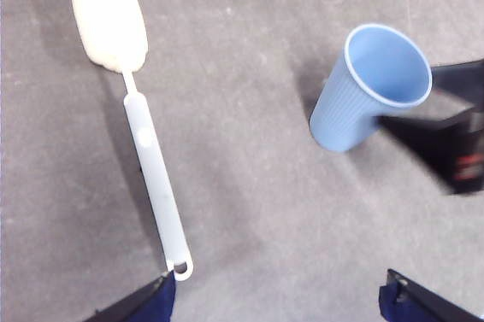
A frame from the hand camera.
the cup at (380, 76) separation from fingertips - 0.313 meters
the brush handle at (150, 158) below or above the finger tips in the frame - above
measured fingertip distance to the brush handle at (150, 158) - 0.244 meters
